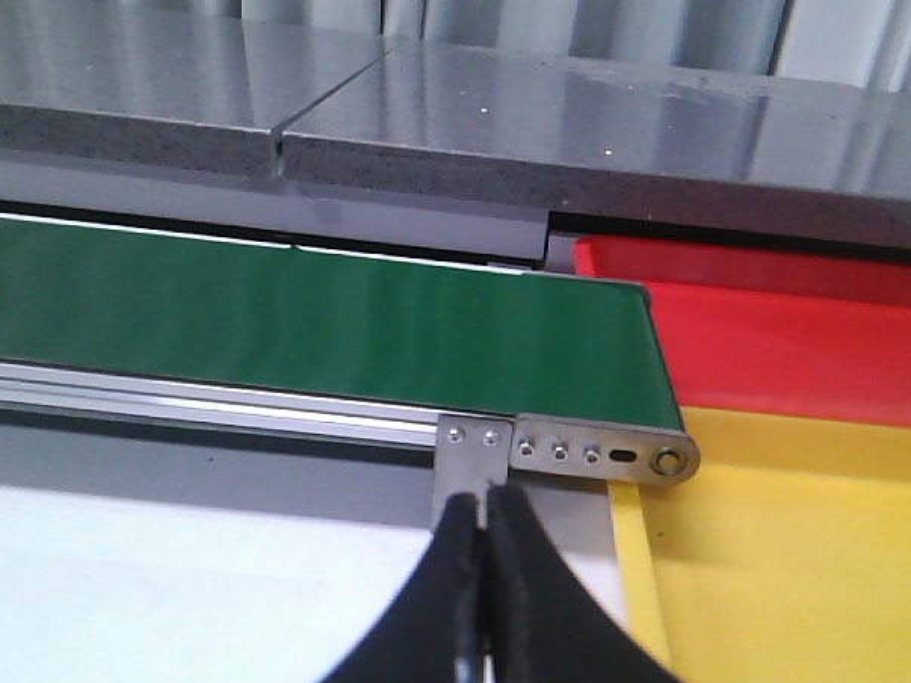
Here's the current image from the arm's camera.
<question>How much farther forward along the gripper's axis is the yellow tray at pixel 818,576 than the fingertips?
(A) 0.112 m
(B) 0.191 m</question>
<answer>(B) 0.191 m</answer>
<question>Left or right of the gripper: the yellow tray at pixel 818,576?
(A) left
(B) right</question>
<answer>(B) right</answer>
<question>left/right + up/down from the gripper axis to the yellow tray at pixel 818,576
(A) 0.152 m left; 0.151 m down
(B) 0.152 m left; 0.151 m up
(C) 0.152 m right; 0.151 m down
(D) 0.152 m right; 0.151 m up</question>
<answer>(C) 0.152 m right; 0.151 m down</answer>
